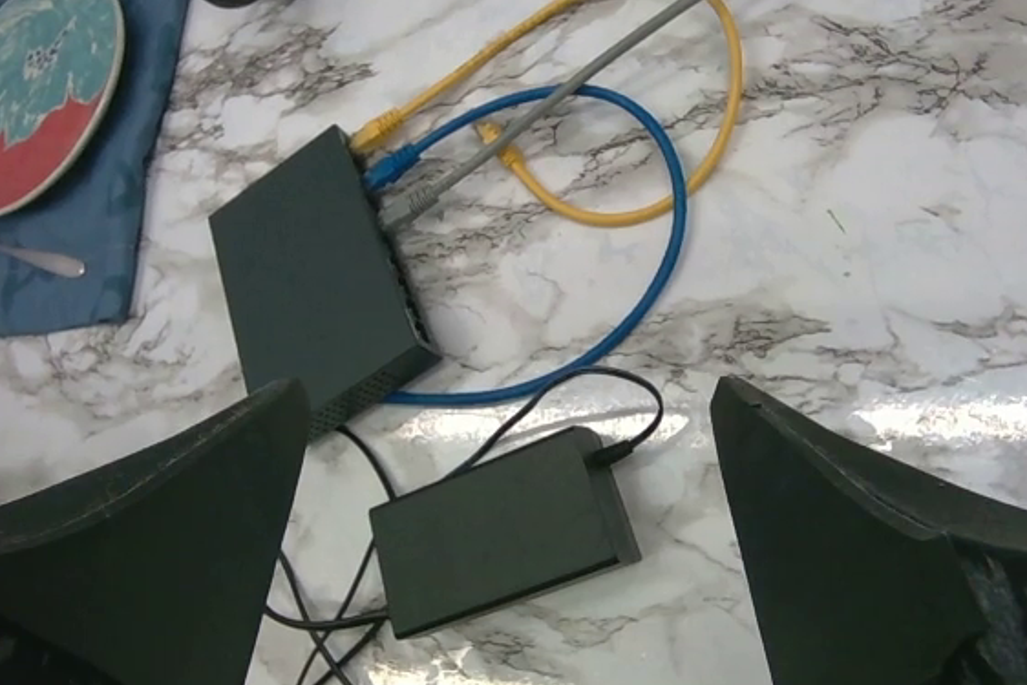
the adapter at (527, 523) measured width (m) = 0.056
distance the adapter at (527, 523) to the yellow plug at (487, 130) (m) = 0.206
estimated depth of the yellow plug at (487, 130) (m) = 0.384
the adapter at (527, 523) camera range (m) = 0.291
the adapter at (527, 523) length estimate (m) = 0.107
